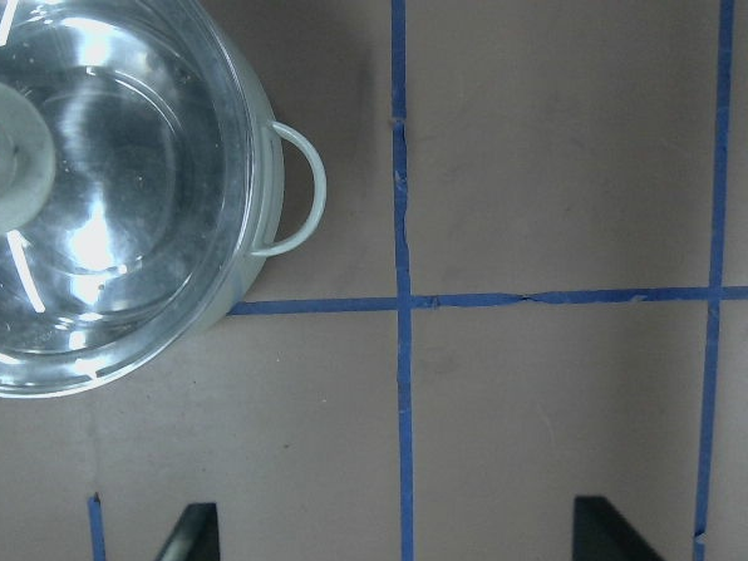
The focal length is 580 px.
vertical end effector jog to the lid in wrist frame: Up 138 millimetres.
sensor-to-lid distance: 363 millimetres.
lateral correction for the lid: Left.
